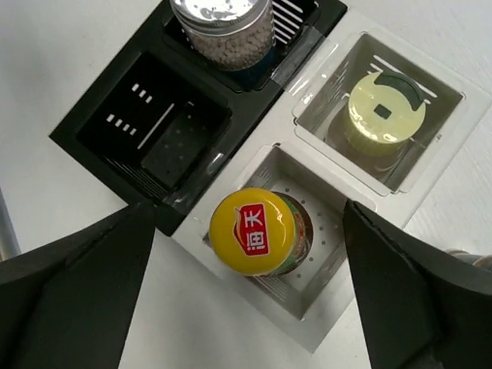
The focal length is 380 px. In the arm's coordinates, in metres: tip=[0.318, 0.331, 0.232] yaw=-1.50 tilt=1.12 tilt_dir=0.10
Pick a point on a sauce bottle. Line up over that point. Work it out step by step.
Sauce bottle: at (255, 231)
Spot straight below the gripper: (248, 209)
Offset right in the image ≈ 0.002 m
Offset up in the image ≈ -0.009 m
Image right, in the arm's axes = (cos(yaw), sin(yaw)) = (cos(-1.50), sin(-1.50)) = (0.071, -0.997)
Image up, in the arm's axes = (-sin(yaw), cos(yaw)) = (0.997, 0.071)
Move = offset right × image right + offset up × image up = 0.002 × (0.071, -0.997) + (-0.009) × (0.997, 0.071) = (-0.009, -0.003) m
Goal = tip + move = (0.318, 0.331) + (-0.009, -0.003) = (0.309, 0.328) m
Length of the move = √((-0.009)² + (-0.003)²) = 0.009 m
Already lined up (within 0.02 m)? 0.009 < 0.02, so yes
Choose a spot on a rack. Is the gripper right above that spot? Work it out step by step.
Rack: at (444, 147)
Spot straight below the gripper: (248, 209)
Offset right in the image ≈ 0.108 m
Offset up in the image ≈ 0.045 m
Image right, in the arm's axes = (cos(yaw), sin(yaw)) = (cos(-1.50), sin(-1.50)) = (0.071, -0.997)
Image up, in the arm's axes = (-sin(yaw), cos(yaw)) = (0.997, 0.071)
Move = offset right × image right + offset up × image up = 0.108 × (0.071, -0.997) + 0.045 × (0.997, 0.071) = (0.053, -0.104) m
Goal = tip + move = (0.318, 0.331) + (0.053, -0.104) = (0.371, 0.227) m
Length of the move = √(0.053² + (-0.104)²) = 0.117 m
Lined up (within 0.02 m)? 0.117 ≥ 0.02, so no
